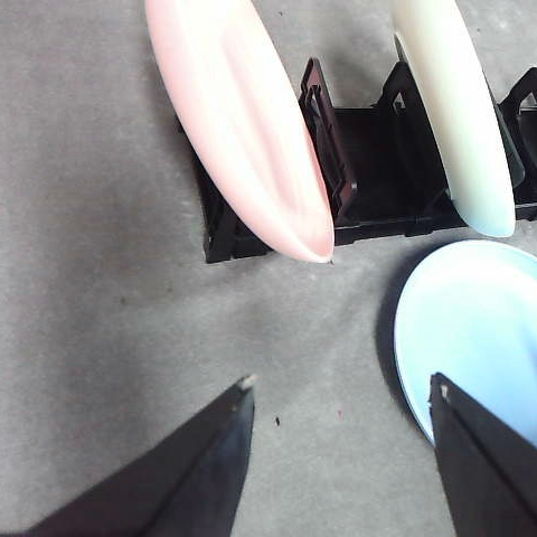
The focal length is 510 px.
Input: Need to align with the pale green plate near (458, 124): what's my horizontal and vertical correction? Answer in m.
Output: The offset is 0.066 meters to the right and 0.046 meters up.
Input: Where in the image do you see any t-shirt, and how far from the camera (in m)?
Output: I can't find the t-shirt in this picture.
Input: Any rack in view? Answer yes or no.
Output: Yes
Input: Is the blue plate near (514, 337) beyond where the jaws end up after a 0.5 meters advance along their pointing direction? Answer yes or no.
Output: No
